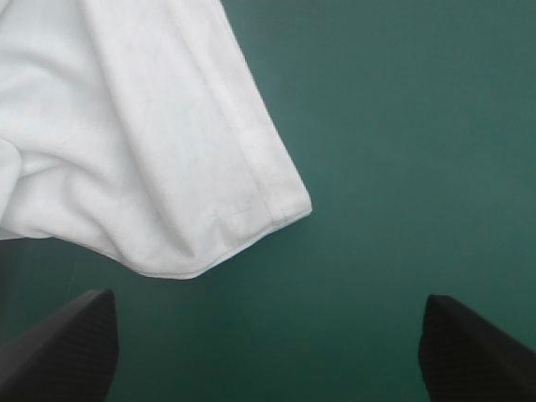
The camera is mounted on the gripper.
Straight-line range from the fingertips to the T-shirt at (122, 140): 146 millimeters.
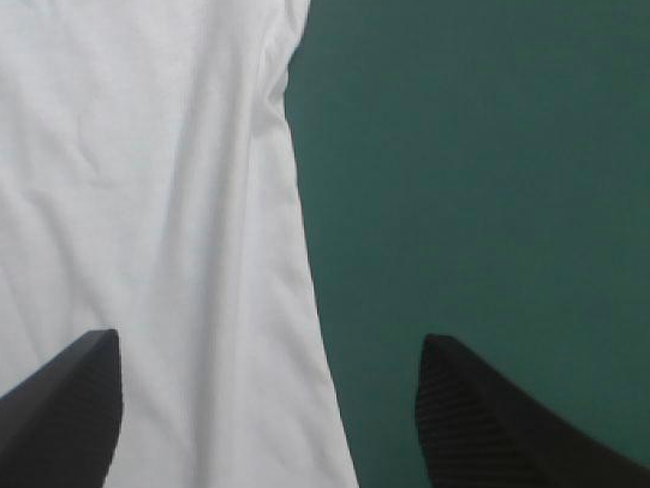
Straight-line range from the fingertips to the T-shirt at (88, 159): 150 millimeters.
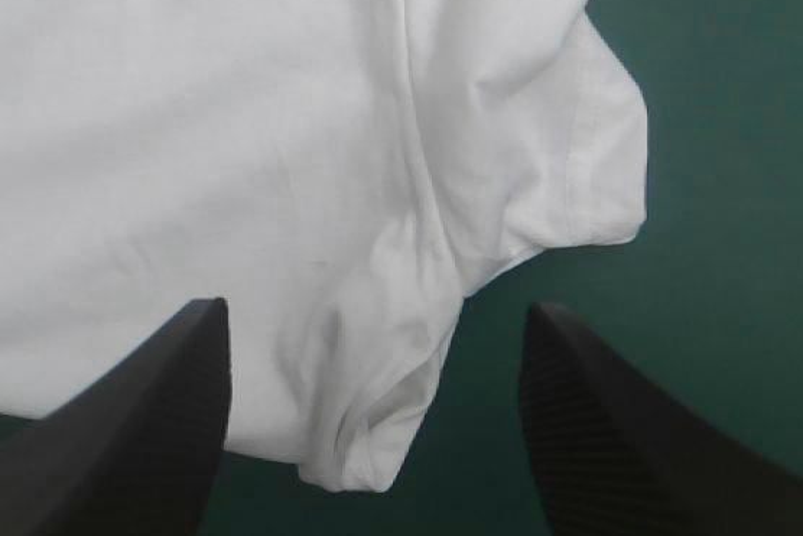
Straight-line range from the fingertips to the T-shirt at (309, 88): 126 millimeters.
